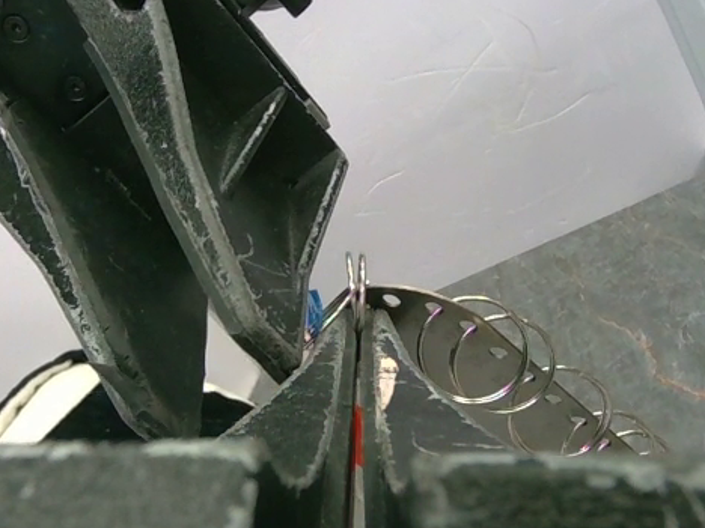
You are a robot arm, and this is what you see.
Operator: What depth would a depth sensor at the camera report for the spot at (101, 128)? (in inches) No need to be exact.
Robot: 6 inches
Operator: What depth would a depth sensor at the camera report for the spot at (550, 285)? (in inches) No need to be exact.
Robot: 30 inches
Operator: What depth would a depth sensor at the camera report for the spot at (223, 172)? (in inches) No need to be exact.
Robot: 5 inches
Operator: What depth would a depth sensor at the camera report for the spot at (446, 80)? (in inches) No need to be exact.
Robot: 31 inches
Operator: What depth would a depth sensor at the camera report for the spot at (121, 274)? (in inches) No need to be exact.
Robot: 5 inches
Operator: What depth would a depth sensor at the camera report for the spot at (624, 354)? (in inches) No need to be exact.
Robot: 24 inches
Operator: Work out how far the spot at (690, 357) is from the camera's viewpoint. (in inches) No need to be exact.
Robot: 22 inches
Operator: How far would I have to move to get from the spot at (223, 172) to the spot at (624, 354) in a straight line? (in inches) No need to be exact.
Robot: 22 inches
